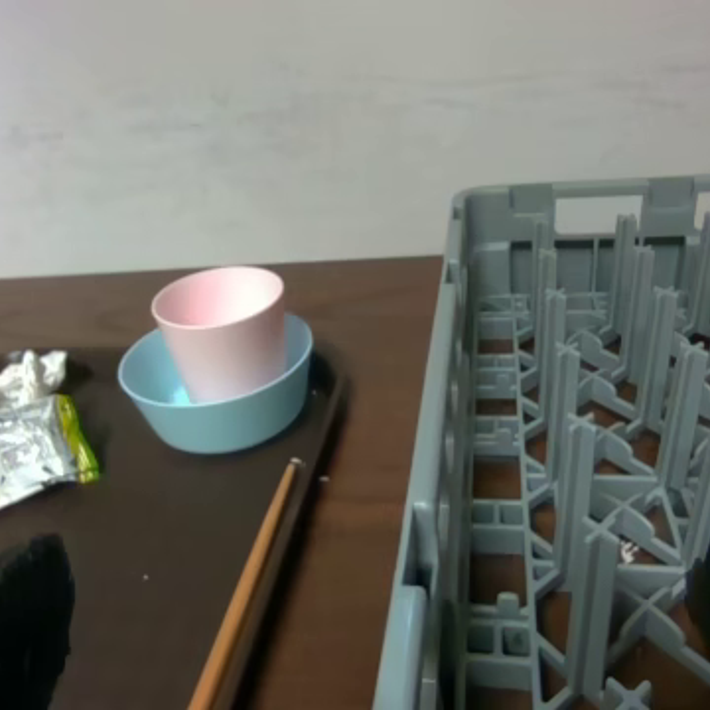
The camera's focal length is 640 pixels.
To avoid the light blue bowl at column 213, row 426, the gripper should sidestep right.
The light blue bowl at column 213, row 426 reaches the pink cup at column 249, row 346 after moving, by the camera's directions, 2.1 centimeters to the right, 4.5 centimeters up and 0.7 centimeters back.
